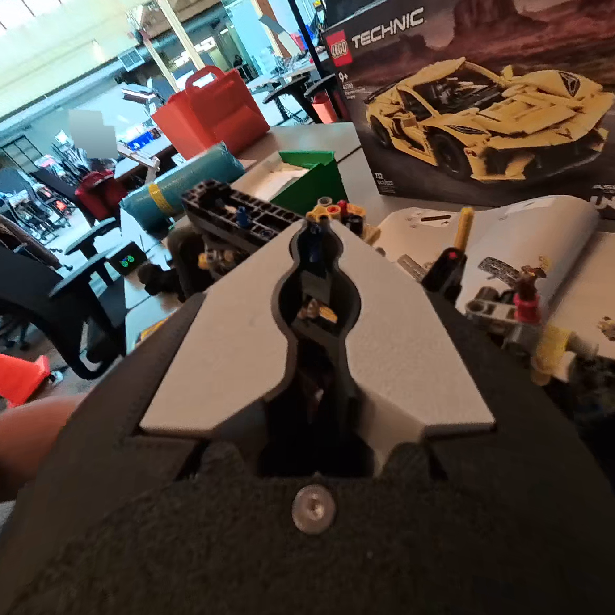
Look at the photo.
Input: What's the depth to the black-grey-yellow plastic beam chassis at pixel <245, 217>? Tell me briefly.
Output: 165 mm or so.
Input: Which is nearer to the camera, would you say: the point at <605, 191> or the point at <295, 420>? Tell me briefly.
Output: Going with the point at <295, 420>.
Input: What's the depth to the point at <372, 284>? Tell me briefly.
Output: 98 mm from the camera.
Input: Is the point at <118, 381> out past 30 mm from the camera? (yes/no)
Output: Yes.
Input: Please compute the straight-line distance between the black-grey-yellow plastic beam chassis at pixel <245, 217> and the point at <414, 235>. Tell me briefly.
Output: About 365 mm, straight-line.
Input: What's the camera depth reading for the point at <290, 85>? Answer in a sentence.
Output: It's roughly 1465 mm from the lens.
